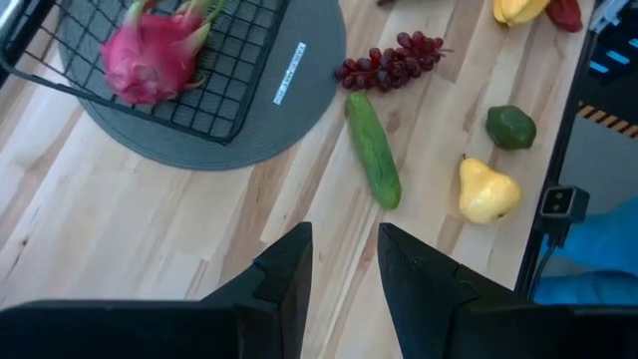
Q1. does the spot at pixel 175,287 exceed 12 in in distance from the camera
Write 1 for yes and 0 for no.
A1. 1

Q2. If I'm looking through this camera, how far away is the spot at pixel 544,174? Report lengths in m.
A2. Close to 0.482 m.

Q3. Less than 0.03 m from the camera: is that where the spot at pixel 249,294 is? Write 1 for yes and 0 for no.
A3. 0

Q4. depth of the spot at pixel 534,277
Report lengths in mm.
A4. The depth is 453 mm.

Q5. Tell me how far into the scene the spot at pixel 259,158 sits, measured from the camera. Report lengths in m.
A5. Estimated at 0.423 m.

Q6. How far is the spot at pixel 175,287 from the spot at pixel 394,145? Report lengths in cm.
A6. About 33.8 cm.

